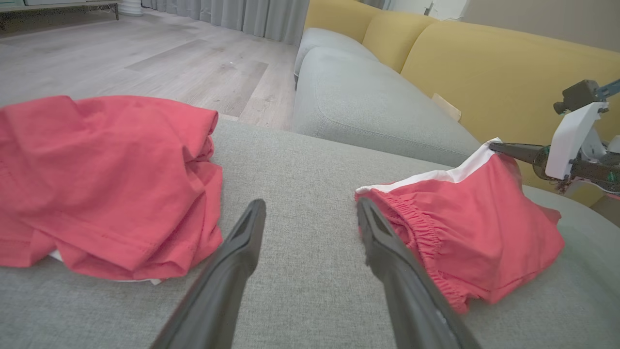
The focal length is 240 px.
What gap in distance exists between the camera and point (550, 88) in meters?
0.60

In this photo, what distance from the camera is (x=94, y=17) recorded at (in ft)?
6.64

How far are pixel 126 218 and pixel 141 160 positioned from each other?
0.128 ft

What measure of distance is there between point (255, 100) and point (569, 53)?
132.4cm

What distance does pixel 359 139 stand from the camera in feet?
1.92

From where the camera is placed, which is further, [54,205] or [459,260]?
[459,260]

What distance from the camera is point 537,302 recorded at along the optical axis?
0.21 metres

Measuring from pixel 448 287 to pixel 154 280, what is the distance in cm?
19.8

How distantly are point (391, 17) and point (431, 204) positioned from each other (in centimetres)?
212.8

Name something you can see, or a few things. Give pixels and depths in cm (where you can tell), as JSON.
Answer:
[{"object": "yellow backrest", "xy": [484, 63], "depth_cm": 83.6}, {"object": "garment", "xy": [465, 228]}]

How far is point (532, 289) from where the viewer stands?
0.740 feet

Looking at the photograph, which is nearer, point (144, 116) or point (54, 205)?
point (54, 205)

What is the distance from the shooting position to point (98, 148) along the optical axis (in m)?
0.15

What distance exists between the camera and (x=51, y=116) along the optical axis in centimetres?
16.0

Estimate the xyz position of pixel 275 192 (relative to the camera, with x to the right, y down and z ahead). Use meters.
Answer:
(-0.036, 0.007, 0.245)

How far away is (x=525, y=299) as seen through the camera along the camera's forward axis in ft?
0.70

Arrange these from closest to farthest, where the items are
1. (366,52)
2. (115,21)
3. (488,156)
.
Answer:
(488,156) < (366,52) < (115,21)

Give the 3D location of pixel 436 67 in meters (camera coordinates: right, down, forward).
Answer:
(0.613, -0.573, 1.125)
